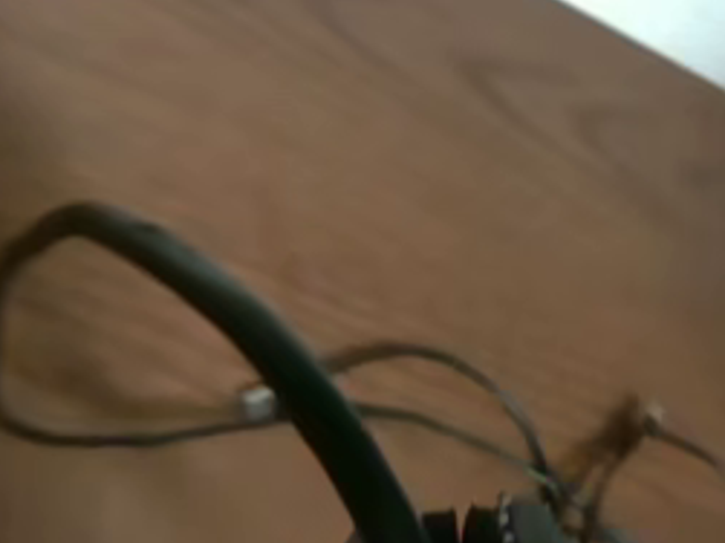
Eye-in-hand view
Looking at this photo, is point <639, 342> farther from the camera than point <186, 475>?
=> Yes.
am i right that point <509, 50> is further from camera than point <235, 64>
=> Yes.
Estimate the distance between the camera and point <330, 350>. Measure in cm. Digits only.
=> 46
Judging from the image, how far is point <339, 449> from point <639, 342> in cm? Digits only.
=> 52
How far from the camera would you say point <339, 449> is in cm? Digits only.
=> 8
